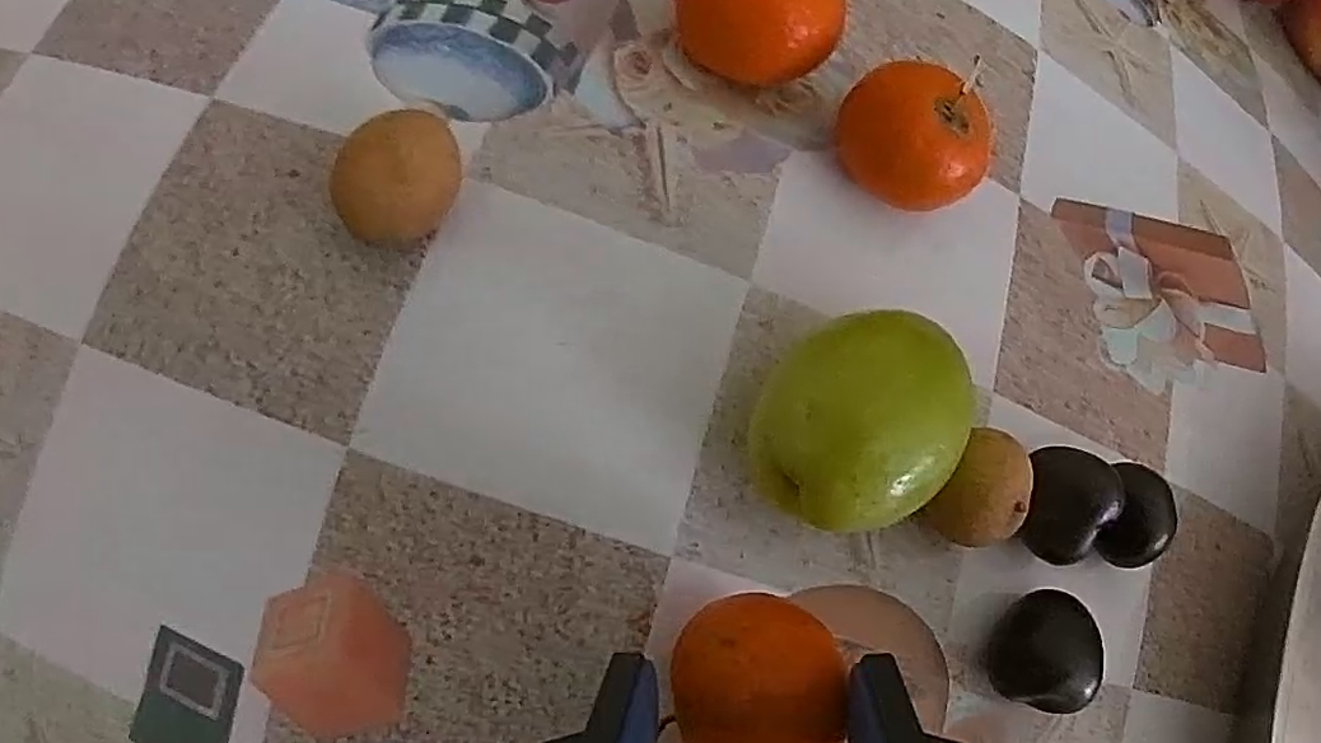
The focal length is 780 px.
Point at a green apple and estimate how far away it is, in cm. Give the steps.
Pixel: (860, 420)
Opposite edges: (773, 369), (955, 469)
Size in the image = √((955 − 773)² + (469 − 369)²) = 208 px
Actual size ≈ 3.9 cm
Depth = focal length × actual size / size in the image = 780 × 3.9 / 208 = 14.6 cm
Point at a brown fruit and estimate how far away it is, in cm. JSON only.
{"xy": [395, 180], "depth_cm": 12.4}
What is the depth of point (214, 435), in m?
0.125
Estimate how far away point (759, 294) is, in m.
0.169
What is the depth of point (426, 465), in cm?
13.9
